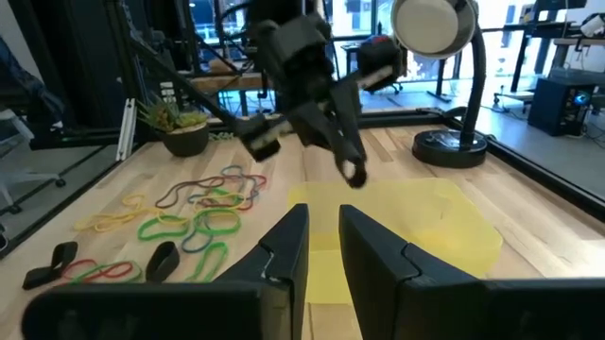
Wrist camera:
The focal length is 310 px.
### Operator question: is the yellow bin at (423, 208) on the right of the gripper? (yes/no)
Yes.

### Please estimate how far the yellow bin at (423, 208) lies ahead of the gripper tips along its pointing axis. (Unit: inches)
Depth-wise, along the approach, the yellow bin at (423, 208) lies in front of the fingers by 9.0 inches.

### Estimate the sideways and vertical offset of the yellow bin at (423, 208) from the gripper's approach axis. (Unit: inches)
The alignment correction needed for the yellow bin at (423, 208) in the gripper's own frame is 5.2 inches right and 4.5 inches down.

